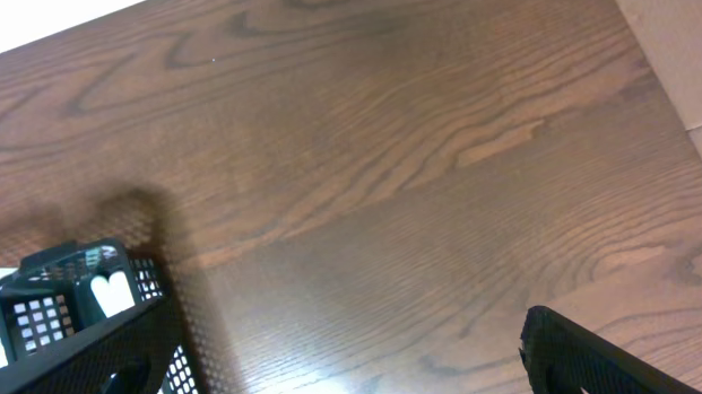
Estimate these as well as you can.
The scene depth at pixel column 562, row 58 is 454 millimeters.
Measured from the camera, pixel column 357, row 166 is 437 millimeters away.
The camera is separated from pixel column 286, row 143 by 440 millimeters.
Pixel column 578, row 34 sits 458 millimeters from the camera.
